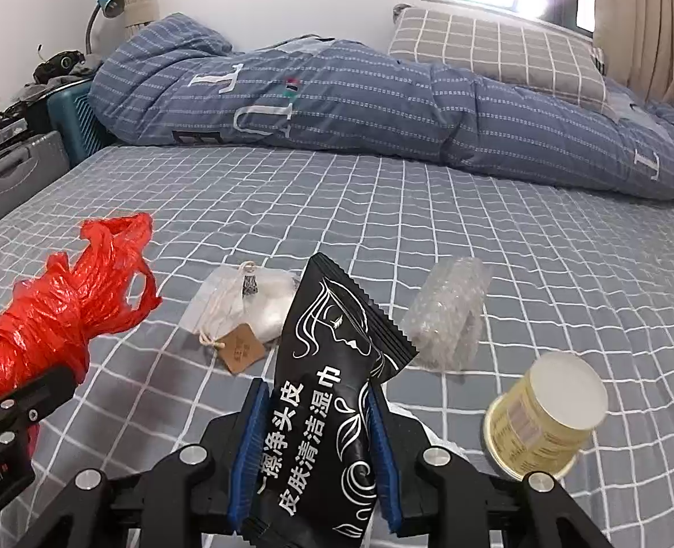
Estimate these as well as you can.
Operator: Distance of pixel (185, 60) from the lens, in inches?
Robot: 32.2 in
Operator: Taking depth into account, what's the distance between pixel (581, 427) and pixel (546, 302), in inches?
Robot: 9.0 in
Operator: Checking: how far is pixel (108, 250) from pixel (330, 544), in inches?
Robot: 7.0 in
